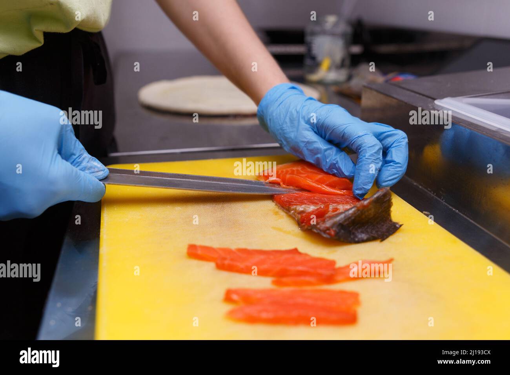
<question>What does the glass jar measure across? I need it in mm. No need to be exact.</question>
<answer>74 mm</answer>
<question>How far are the red salmon slice at (263, 261) and the salmon fillet at (332, 204) from each other? I need it in mm. No need to be exact.</question>
<answer>122 mm</answer>
<question>Give me a length estimate for the red salmon slice at (263, 261). I need it in mm. No need to be exact.</question>
<answer>126 mm</answer>
<question>How much length does the glass jar have? I need it in mm. No need to be exact.</question>
<answer>120 mm</answer>
<question>closer to camera: the blue nitrile glove at (333, 135) or the pizza dough round?</question>
<answer>the blue nitrile glove</answer>
